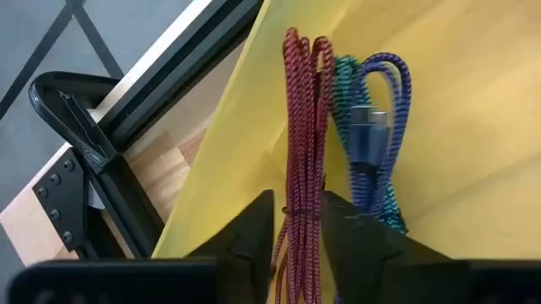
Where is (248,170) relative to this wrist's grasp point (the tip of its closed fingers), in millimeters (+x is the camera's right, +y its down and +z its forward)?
(-25, -10, 60)

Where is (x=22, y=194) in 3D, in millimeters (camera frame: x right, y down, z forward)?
(-237, 38, 256)

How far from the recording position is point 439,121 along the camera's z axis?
0.447ft

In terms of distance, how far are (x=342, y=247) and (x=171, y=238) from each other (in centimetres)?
8.3

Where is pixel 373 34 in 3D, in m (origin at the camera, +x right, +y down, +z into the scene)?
(0.052, -0.062, 0.140)

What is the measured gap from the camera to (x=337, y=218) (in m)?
0.082

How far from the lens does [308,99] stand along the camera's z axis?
4.17 inches

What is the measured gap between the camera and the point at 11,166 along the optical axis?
5.474 ft

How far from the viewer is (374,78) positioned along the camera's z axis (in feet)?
0.470

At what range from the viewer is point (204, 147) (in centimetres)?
10.7

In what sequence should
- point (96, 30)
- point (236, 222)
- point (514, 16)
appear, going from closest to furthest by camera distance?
1. point (236, 222)
2. point (514, 16)
3. point (96, 30)

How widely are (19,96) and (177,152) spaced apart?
196.5cm

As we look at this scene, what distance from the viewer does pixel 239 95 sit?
0.363 ft

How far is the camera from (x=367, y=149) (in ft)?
0.380

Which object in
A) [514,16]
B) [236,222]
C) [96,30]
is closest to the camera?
[236,222]

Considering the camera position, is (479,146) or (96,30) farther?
(96,30)

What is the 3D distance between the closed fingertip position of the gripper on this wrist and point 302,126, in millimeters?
30

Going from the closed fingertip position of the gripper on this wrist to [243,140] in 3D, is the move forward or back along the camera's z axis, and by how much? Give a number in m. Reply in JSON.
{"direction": "forward", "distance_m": 0.040}

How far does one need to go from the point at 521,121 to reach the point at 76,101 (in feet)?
0.853

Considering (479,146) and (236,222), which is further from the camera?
(479,146)

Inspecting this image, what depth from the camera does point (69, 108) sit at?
0.182m

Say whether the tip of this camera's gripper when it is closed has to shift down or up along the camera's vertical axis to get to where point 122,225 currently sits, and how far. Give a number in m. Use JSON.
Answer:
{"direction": "down", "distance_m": 0.032}

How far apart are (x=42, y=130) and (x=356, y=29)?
193.2cm

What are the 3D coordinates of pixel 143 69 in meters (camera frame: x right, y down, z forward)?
(-0.086, -0.057, 0.181)

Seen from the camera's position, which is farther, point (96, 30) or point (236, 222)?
point (96, 30)

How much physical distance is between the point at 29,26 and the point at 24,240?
175.1 centimetres
